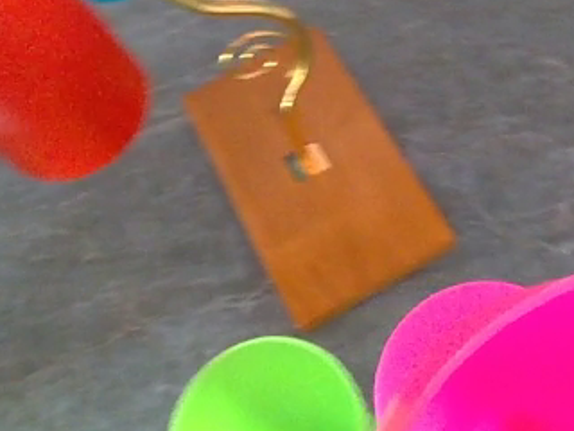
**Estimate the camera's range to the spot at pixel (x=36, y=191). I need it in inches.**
23.0

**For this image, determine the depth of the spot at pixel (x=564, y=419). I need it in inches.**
5.2

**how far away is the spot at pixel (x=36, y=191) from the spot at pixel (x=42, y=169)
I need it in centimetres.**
25.2

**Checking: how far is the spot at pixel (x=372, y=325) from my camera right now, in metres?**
0.467

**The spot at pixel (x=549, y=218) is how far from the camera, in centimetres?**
46.3

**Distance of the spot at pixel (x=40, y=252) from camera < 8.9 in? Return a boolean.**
False

